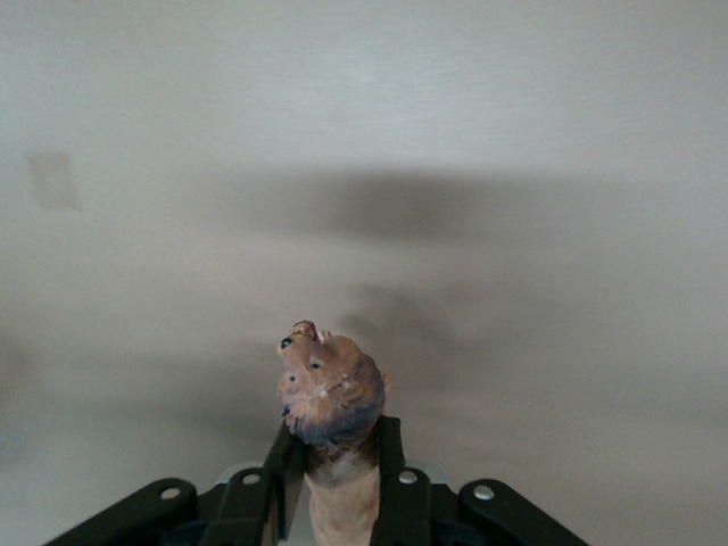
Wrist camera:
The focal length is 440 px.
- Find the distance between the point at column 691, row 241 and the camera. Answer in cm.
- approximately 20.6 cm
- Tell me the distance from the camera to the point at column 509, row 398. Answer in cm.
- approximately 23.7 cm
- How far away from the viewer does the point at column 64, row 309 sit? Answer in cm.
- approximately 24.5 cm
